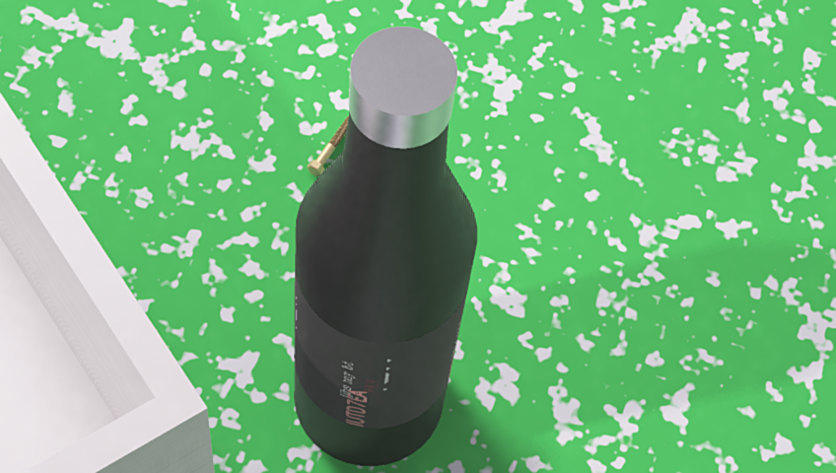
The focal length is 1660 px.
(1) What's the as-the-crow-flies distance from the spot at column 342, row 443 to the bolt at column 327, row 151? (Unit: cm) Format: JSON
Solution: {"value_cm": 14.0}
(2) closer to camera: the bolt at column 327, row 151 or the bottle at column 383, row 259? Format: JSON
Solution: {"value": "bottle"}
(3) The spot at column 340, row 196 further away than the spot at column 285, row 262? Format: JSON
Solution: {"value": false}
